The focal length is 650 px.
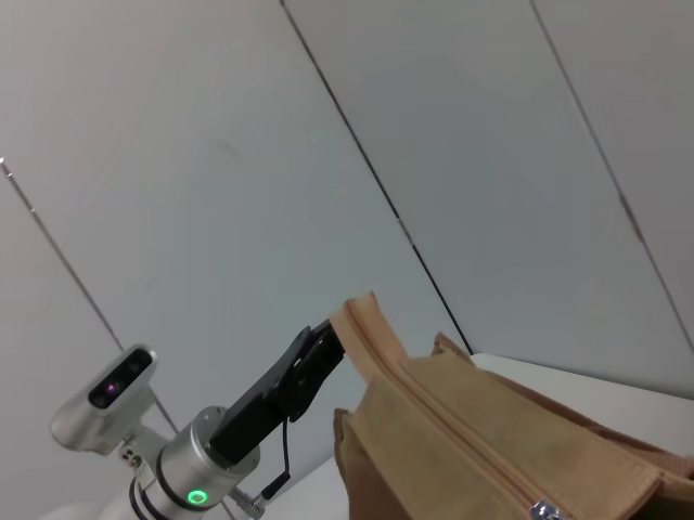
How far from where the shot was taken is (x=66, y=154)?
30.58 inches

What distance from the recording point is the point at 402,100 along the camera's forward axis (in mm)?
766

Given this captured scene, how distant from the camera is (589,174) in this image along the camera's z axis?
58.2 cm

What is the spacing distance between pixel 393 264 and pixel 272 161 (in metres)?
0.221

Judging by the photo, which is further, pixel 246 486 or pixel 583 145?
pixel 246 486

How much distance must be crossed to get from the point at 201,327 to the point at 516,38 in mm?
507

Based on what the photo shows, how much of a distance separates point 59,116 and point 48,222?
0.410ft

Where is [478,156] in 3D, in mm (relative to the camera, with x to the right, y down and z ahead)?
(132, -112, 701)

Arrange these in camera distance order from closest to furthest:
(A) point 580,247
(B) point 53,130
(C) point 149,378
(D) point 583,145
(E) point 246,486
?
1. (C) point 149,378
2. (D) point 583,145
3. (A) point 580,247
4. (B) point 53,130
5. (E) point 246,486

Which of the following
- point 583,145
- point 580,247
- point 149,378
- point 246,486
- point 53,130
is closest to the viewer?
point 149,378

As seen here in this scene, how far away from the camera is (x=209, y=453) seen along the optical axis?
0.462 metres

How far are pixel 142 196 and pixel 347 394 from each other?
0.376m

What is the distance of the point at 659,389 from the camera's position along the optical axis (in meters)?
0.656

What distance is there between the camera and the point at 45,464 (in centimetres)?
76.6

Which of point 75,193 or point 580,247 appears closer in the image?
point 580,247

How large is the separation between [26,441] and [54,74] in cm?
42.6

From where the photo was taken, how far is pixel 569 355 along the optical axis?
29.90 inches

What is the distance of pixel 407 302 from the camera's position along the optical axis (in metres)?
0.937

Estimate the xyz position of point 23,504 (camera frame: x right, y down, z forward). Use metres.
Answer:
(-0.379, 0.279, 0.758)

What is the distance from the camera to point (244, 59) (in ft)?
2.801

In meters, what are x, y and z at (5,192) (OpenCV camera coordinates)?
(-0.397, -0.079, 0.755)

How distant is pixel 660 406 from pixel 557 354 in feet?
0.526

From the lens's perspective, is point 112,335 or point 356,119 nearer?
point 112,335
